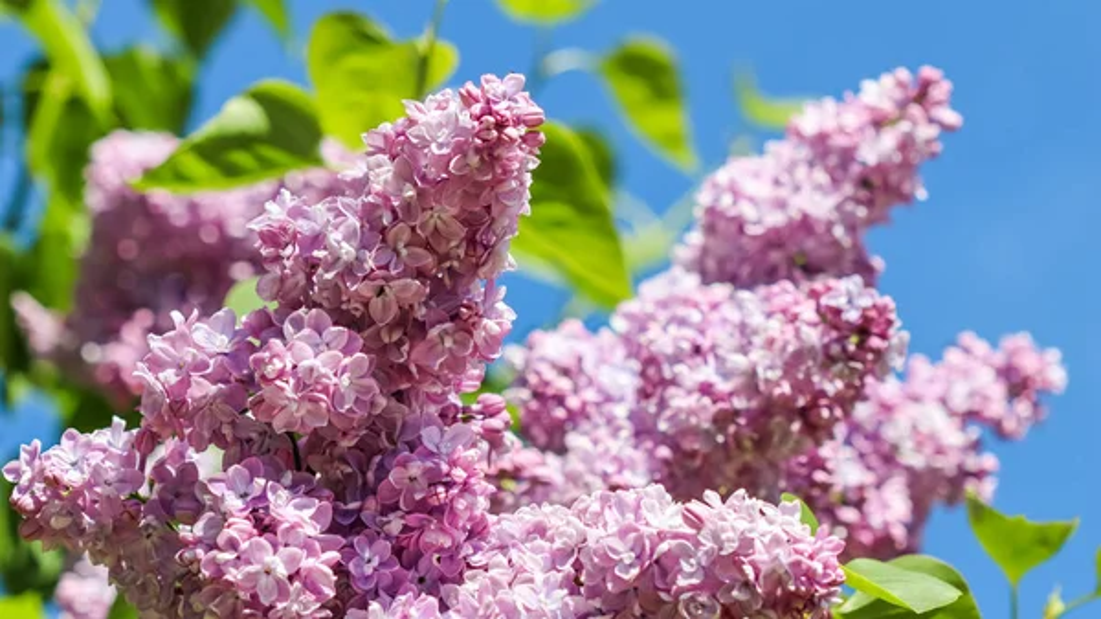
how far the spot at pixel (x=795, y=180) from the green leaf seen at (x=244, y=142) approx. 18.6 cm
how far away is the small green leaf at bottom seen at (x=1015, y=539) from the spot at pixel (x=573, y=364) approx. 13.8 cm
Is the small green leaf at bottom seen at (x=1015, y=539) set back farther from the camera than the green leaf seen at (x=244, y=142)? no
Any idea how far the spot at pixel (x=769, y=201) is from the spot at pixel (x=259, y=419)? approx. 23.8 cm
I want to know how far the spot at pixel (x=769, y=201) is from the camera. approx. 79.9 cm
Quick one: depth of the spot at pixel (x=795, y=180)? approx. 80.4 cm
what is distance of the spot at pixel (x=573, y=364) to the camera approx. 77.1 cm
